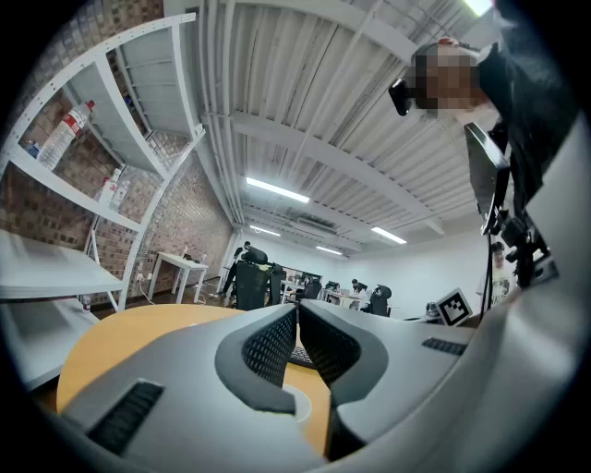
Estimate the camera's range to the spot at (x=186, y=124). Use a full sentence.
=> The z-distance from the camera to the spot at (x=186, y=124) is 699 millimetres.
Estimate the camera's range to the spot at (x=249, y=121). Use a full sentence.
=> The z-distance from the camera to the spot at (x=249, y=121) is 1474 millimetres.
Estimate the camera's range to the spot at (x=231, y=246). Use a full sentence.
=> The z-distance from the camera to the spot at (x=231, y=246) is 4523 millimetres.
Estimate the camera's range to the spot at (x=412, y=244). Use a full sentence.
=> The z-distance from the camera to the spot at (x=412, y=244) is 3378 millimetres.
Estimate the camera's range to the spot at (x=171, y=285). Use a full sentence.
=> The z-distance from the camera to the spot at (x=171, y=285) is 1936 millimetres.
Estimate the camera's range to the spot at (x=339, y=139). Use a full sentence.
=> The z-distance from the camera to the spot at (x=339, y=139) is 1701 millimetres.
